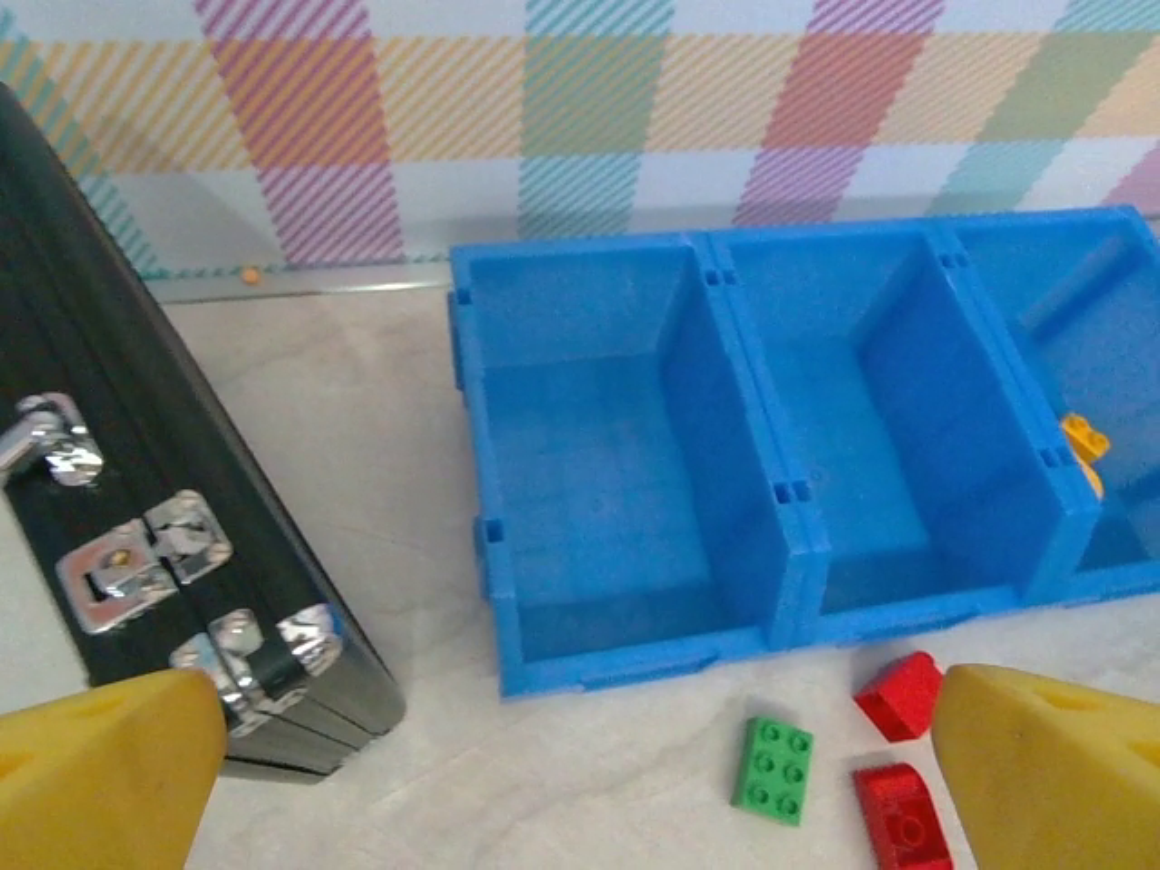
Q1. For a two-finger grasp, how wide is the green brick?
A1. approximately 1.4 in

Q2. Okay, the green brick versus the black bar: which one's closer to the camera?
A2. the black bar

